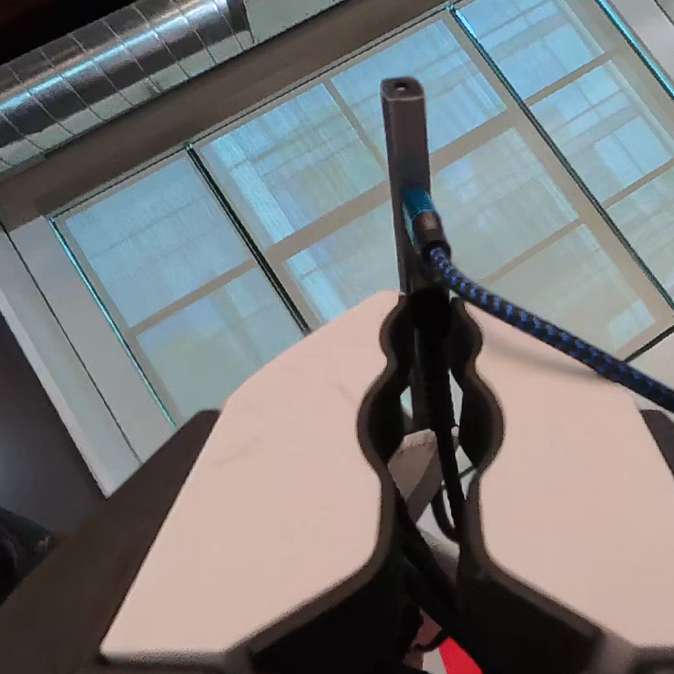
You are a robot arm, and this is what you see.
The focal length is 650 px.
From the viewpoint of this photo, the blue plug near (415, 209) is 12.9 centimetres away.
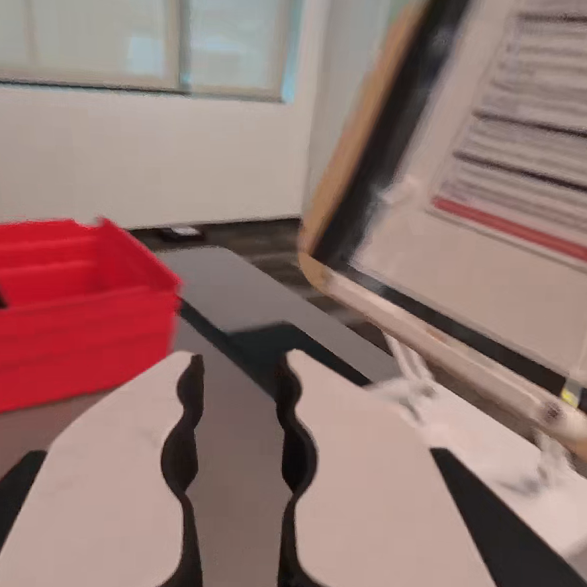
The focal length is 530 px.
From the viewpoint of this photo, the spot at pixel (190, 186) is 332.5 centimetres away.
